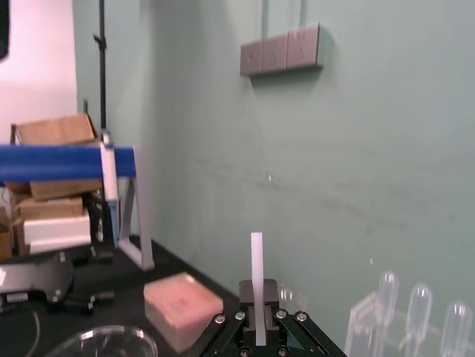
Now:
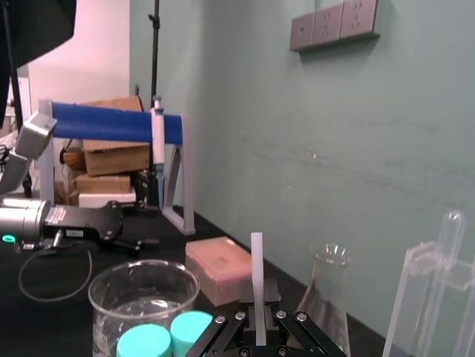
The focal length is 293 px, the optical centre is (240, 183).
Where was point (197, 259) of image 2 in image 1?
[156, 303]
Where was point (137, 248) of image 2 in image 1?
[91, 306]
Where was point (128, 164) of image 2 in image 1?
[79, 186]
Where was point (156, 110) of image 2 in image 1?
[105, 145]
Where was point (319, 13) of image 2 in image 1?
[266, 41]
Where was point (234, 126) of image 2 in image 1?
[190, 147]
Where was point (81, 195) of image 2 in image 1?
[26, 224]
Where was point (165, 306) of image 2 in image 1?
out of view
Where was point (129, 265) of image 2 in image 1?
[81, 336]
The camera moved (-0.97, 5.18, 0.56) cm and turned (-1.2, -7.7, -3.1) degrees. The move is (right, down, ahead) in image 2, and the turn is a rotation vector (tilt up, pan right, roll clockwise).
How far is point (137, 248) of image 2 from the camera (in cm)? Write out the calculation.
Match in image 1: (91, 306)
Lens distortion: small
With the camera's turn undone = (91, 306) rotated by (1.2, 7.7, 3.1) degrees = (133, 285)
Shift in y = 285 - 248 = 37 px
Pixels from centre = 285 - 183 = 102 px
Depth = (focal length × move down - pixels from centre × move ahead) / shift = (293 × 5.18 - 102 × 0.56) / 37 = (1517.74 - 57.12) / 37 = 1460.62 / 37 = 39.5 cm
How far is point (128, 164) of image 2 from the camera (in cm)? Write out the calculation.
Match in image 1: (79, 186)
Lens distortion: small
With the camera's turn undone = (79, 186) rotated by (1.2, 7.7, 3.1) degrees = (127, 173)
Shift in y = 173 - 164 = 9 px, too small to triangulate
Estimated depth ≈ 185.2 cm
